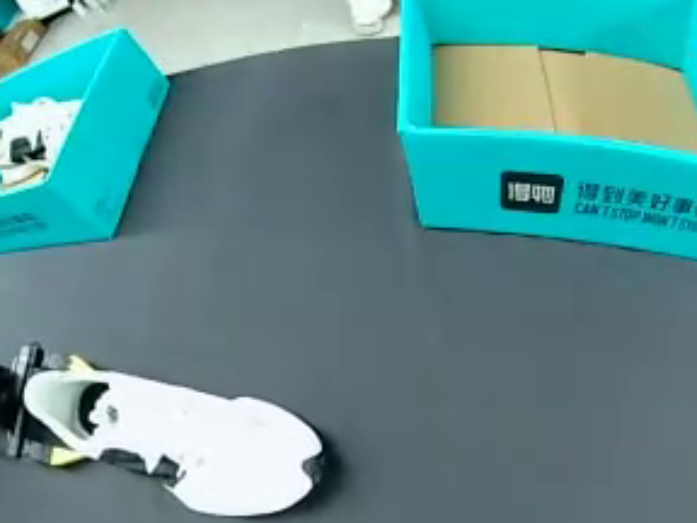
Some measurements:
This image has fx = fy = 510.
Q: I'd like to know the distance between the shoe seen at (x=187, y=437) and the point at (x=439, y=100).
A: 0.471 meters
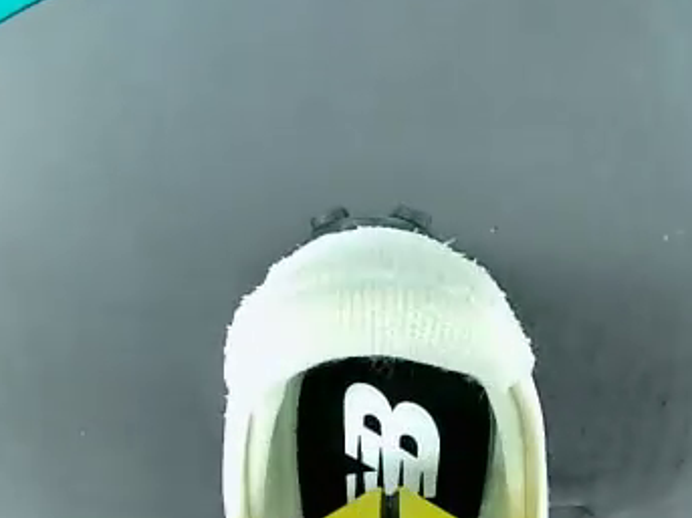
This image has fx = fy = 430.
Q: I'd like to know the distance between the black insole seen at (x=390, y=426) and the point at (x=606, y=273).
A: 0.119 meters
